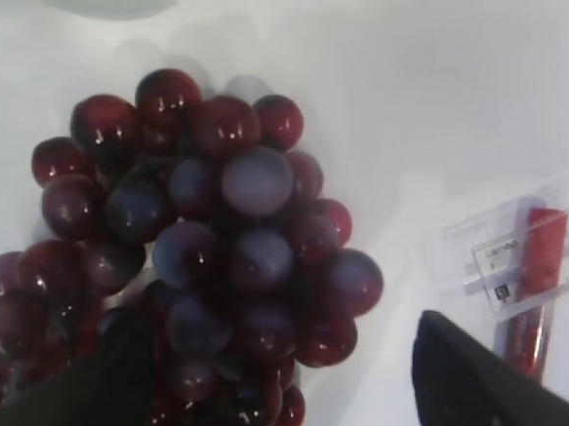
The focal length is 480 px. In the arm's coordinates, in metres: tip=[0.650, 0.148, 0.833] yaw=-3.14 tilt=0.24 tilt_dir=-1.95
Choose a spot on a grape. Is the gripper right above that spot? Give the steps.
Grape: at (257, 184)
Spot straight below the gripper: (281, 335)
Offset right in the picture: about -0.007 m
Offset up in the picture: about 0.039 m
Picture right, in the arm's axes = (cos(yaw), sin(yaw)) = (cos(-3.14), sin(-3.14)) = (-1.000, -0.002)
Picture up, in the arm's axes = (-sin(yaw), cos(yaw)) = (0.002, -1.000)
Move = offset right * picture right + offset up * picture up = -0.007 * (-1.000, -0.002) + 0.039 * (0.002, -1.000) = (0.007, -0.039) m
Target = tip + move = (0.650, 0.148) + (0.007, -0.039) = (0.657, 0.109) m
Distance to move = sqrt(0.007^2 + (-0.039)^2) = 0.040 m
Lined up (within 0.02 m)? 0.040 >= 0.02, so no
